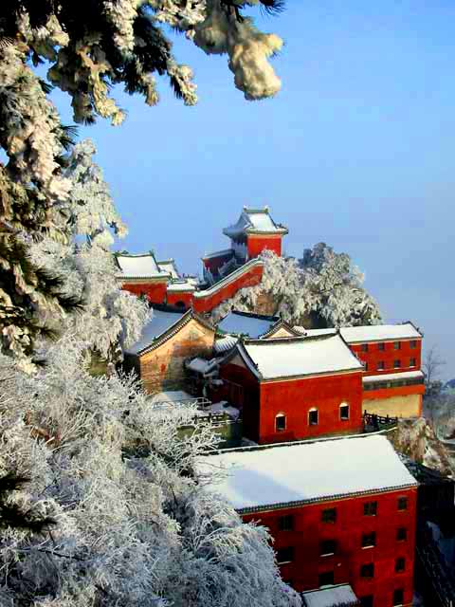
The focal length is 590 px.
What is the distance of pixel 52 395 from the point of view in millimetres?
13203

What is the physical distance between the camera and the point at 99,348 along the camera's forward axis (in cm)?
2739

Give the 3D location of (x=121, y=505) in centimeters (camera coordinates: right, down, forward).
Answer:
(-205, 392, 1142)

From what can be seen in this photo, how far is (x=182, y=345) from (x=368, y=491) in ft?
42.4

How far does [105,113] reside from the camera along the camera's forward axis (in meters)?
4.62

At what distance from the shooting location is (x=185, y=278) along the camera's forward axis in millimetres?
55688

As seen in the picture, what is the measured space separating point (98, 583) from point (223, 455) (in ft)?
38.2

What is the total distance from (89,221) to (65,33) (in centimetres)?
3118

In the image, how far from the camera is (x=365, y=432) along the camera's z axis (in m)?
25.3

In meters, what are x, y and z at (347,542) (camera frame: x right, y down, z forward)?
(4.17, 8.29, 20.42)

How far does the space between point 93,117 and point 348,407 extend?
73.8 feet

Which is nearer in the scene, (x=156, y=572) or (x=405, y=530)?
(x=156, y=572)

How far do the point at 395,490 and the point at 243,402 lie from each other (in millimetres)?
7379

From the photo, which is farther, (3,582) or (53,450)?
(53,450)

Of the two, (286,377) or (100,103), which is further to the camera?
(286,377)

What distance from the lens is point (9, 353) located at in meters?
4.64

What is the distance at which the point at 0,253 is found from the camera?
442 cm

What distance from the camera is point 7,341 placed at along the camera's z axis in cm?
451

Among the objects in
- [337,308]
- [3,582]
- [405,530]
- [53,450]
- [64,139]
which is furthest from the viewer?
[337,308]

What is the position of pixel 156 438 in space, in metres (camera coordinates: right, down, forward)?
(-1.76, 3.36, 14.61)

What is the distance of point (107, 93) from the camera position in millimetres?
4734

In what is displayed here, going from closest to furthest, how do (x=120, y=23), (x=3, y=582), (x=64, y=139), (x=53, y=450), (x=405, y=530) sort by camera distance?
(x=120, y=23) < (x=64, y=139) < (x=3, y=582) < (x=53, y=450) < (x=405, y=530)

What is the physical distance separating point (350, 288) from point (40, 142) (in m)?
42.9
